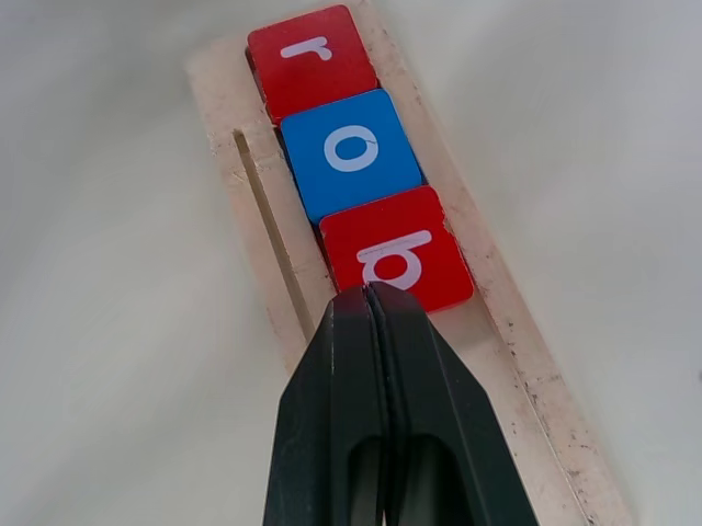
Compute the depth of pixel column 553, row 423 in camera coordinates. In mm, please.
102 millimetres
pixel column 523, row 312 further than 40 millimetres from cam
yes
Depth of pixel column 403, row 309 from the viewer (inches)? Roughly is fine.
3 inches
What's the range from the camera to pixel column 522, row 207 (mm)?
127 millimetres
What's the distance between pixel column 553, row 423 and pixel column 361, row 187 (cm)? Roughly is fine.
7 centimetres
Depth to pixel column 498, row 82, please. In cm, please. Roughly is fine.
14 centimetres
